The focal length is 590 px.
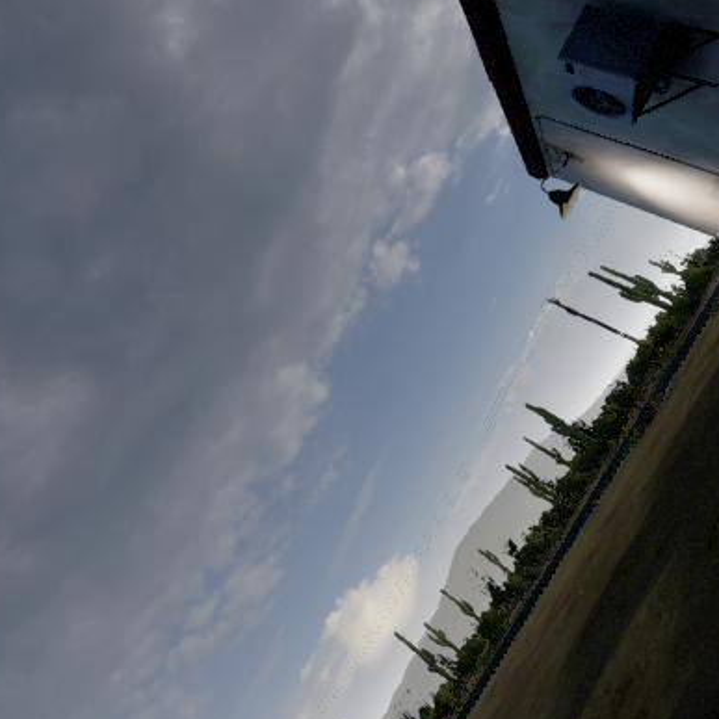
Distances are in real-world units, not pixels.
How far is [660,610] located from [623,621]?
2.39 meters

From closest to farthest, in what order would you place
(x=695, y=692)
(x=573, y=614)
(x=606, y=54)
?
1. (x=606, y=54)
2. (x=695, y=692)
3. (x=573, y=614)

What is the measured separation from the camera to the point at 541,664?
19508 mm

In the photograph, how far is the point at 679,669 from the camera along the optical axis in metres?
7.98

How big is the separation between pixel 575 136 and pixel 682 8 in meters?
2.96

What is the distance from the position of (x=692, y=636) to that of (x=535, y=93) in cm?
698

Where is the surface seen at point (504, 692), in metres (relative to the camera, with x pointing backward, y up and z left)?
(-24.28, -12.65, -5.40)

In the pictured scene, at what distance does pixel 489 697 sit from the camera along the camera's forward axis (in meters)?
27.5

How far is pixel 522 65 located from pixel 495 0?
1.01m

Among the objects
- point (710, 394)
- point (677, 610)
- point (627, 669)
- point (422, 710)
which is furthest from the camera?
point (422, 710)

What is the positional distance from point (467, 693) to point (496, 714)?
2438cm

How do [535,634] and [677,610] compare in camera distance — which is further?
[535,634]

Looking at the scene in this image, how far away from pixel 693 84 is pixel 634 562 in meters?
12.7

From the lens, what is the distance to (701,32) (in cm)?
388

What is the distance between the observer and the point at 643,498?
18.4m

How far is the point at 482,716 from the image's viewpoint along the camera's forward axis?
2645cm

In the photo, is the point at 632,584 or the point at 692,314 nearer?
the point at 632,584

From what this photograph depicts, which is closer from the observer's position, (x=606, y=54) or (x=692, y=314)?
(x=606, y=54)

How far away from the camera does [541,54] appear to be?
5162mm

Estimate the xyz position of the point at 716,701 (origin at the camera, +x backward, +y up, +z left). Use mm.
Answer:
(-6297, -3257, -3386)

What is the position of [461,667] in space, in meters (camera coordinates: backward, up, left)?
(-58.19, -28.37, -9.12)

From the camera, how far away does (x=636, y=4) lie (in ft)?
12.8

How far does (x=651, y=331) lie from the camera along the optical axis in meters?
41.8
